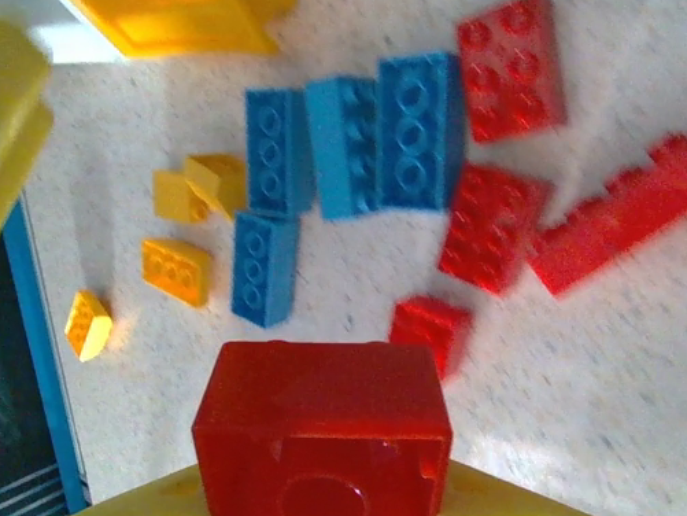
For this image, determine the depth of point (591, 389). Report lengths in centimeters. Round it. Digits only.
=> 23
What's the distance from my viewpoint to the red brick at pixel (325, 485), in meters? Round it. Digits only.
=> 0.08
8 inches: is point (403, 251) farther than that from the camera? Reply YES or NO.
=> YES
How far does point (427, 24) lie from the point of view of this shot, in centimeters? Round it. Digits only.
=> 24
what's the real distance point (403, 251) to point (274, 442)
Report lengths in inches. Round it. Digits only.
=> 8
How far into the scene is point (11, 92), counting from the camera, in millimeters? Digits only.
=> 115
